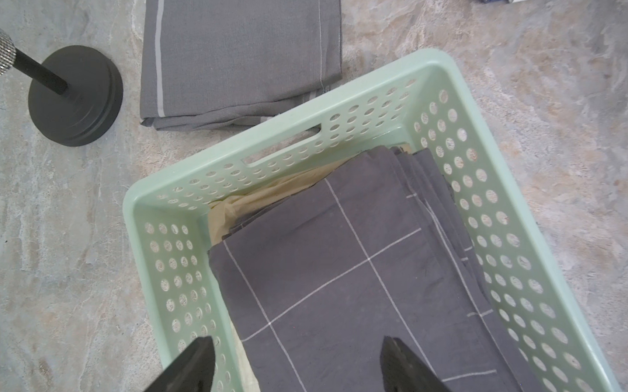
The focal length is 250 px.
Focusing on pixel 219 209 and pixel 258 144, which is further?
pixel 219 209

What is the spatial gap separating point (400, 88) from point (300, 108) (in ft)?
0.246

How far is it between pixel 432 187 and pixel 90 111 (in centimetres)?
35.3

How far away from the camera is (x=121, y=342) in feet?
0.791

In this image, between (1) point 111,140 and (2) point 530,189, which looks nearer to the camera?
(2) point 530,189

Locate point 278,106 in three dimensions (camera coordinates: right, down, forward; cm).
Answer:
(-3.5, -8.0, 23.8)

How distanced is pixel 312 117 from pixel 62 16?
1.229 ft

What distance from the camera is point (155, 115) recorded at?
25.0 cm

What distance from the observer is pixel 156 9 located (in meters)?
0.268

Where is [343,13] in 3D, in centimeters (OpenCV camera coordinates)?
(3.1, -18.2, 26.8)

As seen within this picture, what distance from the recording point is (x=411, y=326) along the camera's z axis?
181mm

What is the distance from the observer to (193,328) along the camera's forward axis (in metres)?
0.190

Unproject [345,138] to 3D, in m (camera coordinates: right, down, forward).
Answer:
(0.027, -0.048, 0.225)

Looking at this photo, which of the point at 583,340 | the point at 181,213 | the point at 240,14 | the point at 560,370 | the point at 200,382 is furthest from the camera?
the point at 240,14

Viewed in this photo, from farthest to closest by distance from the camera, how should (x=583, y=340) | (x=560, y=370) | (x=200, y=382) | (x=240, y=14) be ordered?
(x=240, y=14), (x=560, y=370), (x=583, y=340), (x=200, y=382)

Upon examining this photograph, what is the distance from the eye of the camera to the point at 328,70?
0.223m

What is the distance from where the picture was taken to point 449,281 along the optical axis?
0.586ft

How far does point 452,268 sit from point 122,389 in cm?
32.3

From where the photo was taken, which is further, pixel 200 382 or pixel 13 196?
pixel 13 196

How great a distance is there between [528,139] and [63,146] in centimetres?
49.2

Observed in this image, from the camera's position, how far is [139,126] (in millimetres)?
271

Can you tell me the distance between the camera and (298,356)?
0.585 ft

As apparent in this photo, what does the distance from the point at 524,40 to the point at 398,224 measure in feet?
0.735
